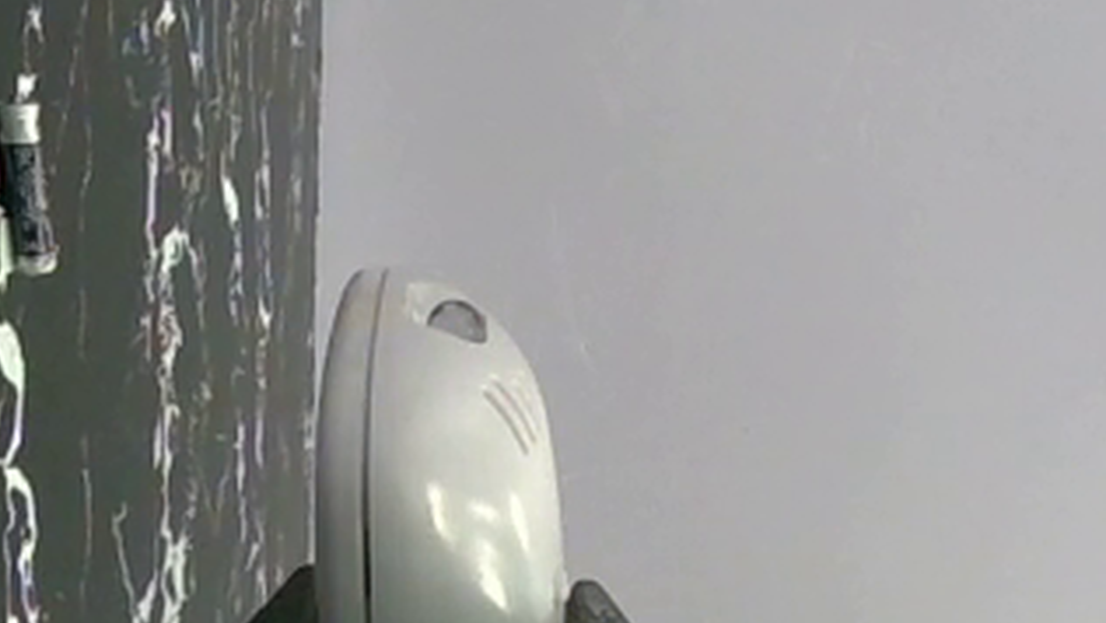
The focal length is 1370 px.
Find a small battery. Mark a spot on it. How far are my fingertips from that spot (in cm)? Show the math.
Where the fingertips would meet: at (442, 603), depth ≈ 14.9 cm
Small battery: at (22, 183), depth ≈ 33.3 cm
Forward = object depth - fingertip depth = 33.3 - 14.9 = 18.4 cm
Right of the fingertips ≈ -10.5 cm
Down from the fingertips ≈ -7.8 cm
Distance = √(forward² + right² + down²) = √(18.4² + (-10.5)² + (-7.8)²) = 22.6 cm
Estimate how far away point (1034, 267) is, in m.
0.755
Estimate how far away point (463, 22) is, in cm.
77.5
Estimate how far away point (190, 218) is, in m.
0.494
